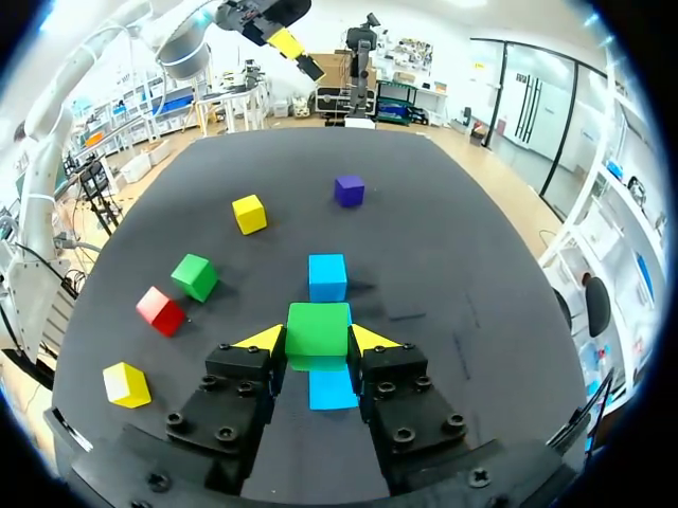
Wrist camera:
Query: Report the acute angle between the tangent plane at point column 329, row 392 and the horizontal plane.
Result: 2 degrees
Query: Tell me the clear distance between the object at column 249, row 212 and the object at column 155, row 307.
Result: 4.5 inches
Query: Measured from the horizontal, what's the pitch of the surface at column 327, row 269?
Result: 2 degrees
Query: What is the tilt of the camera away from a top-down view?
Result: 42 degrees
